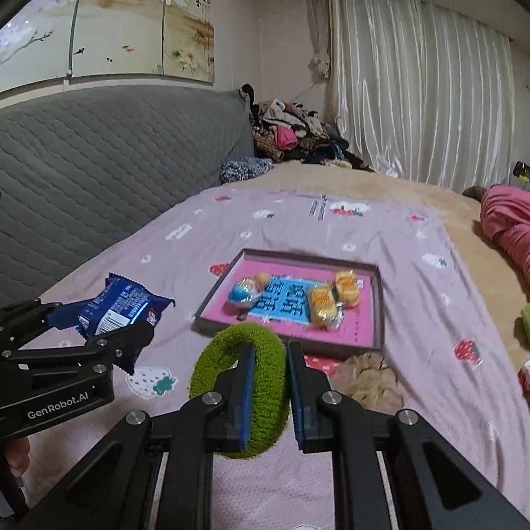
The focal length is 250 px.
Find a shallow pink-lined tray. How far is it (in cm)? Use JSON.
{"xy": [360, 334], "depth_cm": 38.8}
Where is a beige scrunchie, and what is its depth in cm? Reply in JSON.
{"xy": [364, 378], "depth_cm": 27.8}
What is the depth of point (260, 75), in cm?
201.9
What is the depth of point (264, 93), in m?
2.15
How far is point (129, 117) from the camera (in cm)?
66.9
